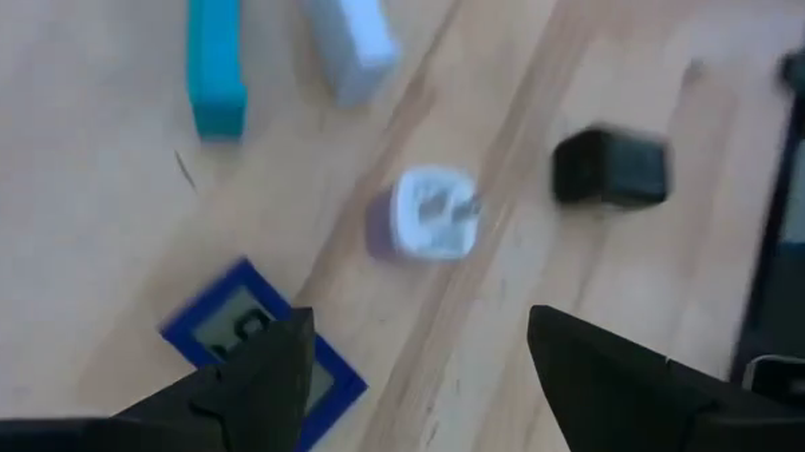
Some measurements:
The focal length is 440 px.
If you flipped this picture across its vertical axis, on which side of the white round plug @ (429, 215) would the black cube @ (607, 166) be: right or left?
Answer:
left
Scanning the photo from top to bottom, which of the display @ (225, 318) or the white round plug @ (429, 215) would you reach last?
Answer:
the display
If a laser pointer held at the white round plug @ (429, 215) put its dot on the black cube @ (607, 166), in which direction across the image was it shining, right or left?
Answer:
right
